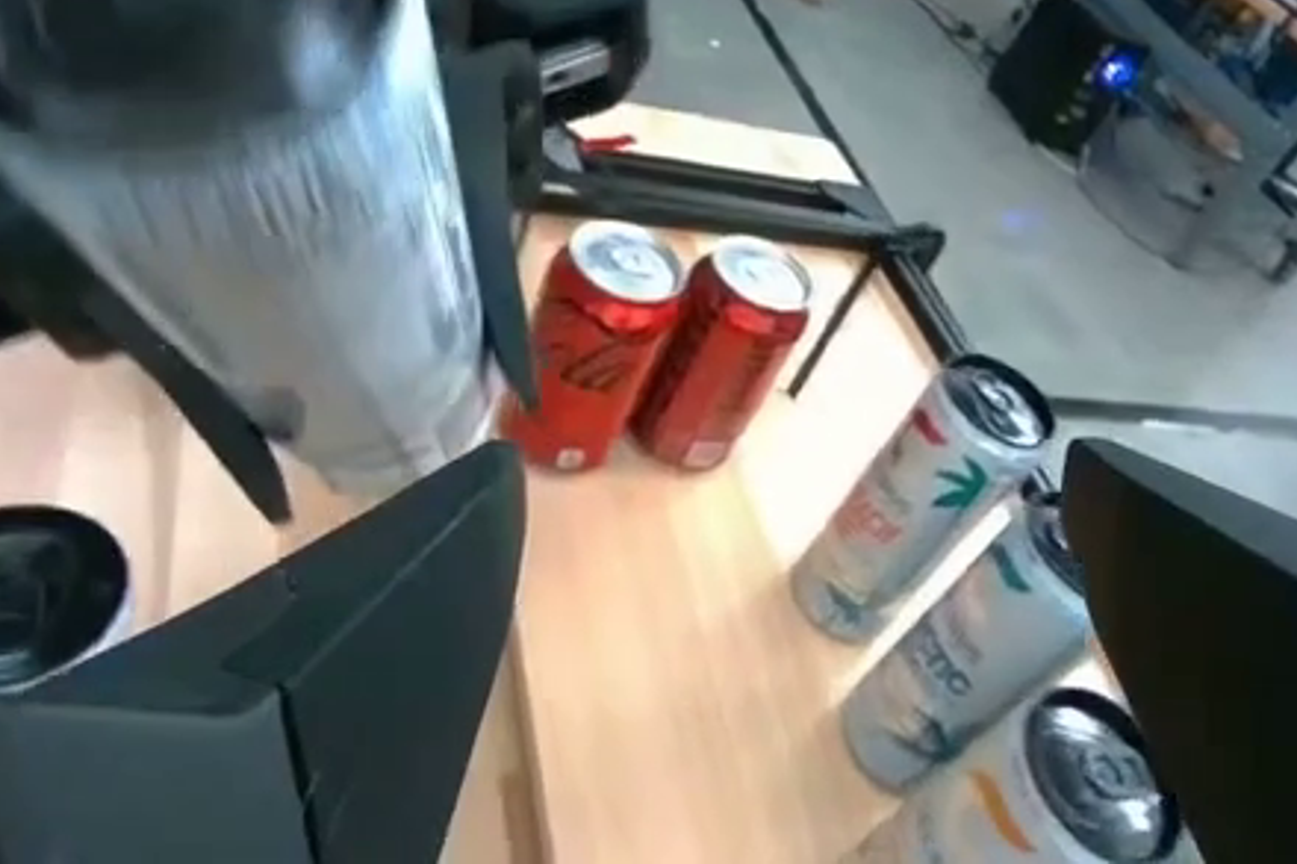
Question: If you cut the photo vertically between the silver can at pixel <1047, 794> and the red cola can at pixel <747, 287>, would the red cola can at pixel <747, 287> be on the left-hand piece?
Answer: yes

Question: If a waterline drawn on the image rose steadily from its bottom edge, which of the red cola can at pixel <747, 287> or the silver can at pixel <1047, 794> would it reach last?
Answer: the red cola can

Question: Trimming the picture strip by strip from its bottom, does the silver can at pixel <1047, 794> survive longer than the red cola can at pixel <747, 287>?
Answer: no

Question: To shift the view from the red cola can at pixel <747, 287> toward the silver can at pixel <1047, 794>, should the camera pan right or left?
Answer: right

